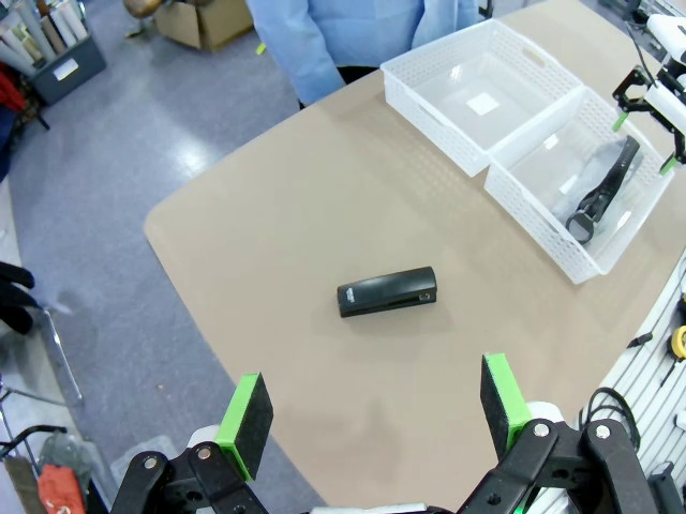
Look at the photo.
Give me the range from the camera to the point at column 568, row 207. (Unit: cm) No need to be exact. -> 52 centimetres
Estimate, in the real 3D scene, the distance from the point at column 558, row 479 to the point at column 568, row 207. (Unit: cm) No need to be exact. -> 54 centimetres
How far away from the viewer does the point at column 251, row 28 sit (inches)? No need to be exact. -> 82 inches
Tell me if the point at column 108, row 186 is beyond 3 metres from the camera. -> No
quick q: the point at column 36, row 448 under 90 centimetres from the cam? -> No
